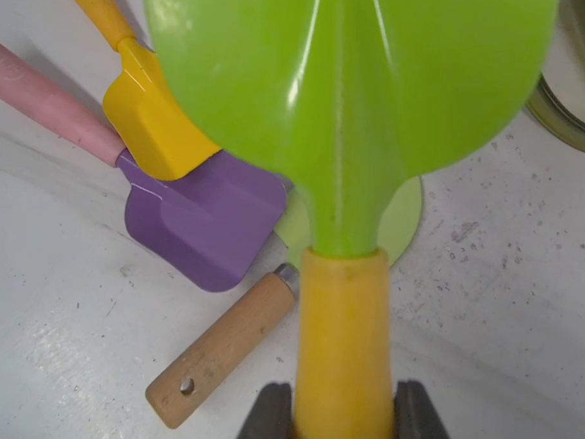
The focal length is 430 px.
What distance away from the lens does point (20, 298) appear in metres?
0.264

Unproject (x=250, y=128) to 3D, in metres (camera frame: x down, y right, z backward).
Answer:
(-0.017, -0.008, -0.083)

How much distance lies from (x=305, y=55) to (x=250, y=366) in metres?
0.207

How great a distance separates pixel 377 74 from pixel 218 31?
0.098ft

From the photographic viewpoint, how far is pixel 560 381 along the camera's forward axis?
246mm

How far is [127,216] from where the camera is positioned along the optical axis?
0.263m

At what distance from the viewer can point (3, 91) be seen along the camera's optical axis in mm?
265

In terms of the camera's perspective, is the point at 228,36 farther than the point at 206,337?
No

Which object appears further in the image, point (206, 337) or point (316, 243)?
point (206, 337)

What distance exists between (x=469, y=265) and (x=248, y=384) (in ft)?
0.473

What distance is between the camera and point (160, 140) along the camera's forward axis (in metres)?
0.273

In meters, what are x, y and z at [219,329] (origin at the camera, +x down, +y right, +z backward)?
(0.050, -0.035, -0.231)

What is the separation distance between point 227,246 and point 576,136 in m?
0.214

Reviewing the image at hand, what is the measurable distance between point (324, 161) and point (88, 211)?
0.765 ft

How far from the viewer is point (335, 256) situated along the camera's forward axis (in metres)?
0.080

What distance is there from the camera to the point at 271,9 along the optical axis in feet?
0.242

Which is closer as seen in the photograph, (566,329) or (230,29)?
(230,29)

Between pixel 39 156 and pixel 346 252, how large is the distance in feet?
0.869

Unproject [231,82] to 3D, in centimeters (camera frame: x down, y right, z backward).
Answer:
(-2.4, -1.1, -8.1)

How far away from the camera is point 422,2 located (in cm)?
6.9

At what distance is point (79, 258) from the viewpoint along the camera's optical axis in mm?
269

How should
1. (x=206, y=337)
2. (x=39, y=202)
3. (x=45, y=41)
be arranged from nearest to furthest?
(x=206, y=337)
(x=39, y=202)
(x=45, y=41)

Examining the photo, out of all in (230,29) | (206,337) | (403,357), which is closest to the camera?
(230,29)
